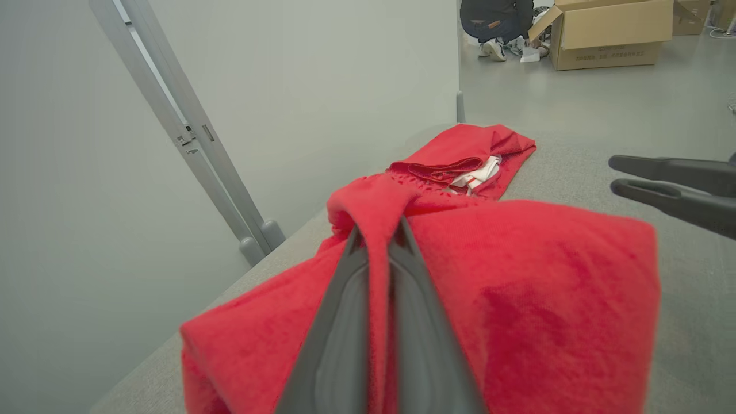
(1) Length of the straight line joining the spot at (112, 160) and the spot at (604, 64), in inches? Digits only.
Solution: 120.7
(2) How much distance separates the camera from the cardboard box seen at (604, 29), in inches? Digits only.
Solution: 74.5
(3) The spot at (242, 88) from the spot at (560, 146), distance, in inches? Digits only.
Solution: 24.4
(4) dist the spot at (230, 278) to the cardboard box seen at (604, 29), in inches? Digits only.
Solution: 107.8
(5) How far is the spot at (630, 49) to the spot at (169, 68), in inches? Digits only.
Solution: 113.7
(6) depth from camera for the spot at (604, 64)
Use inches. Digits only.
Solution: 85.2
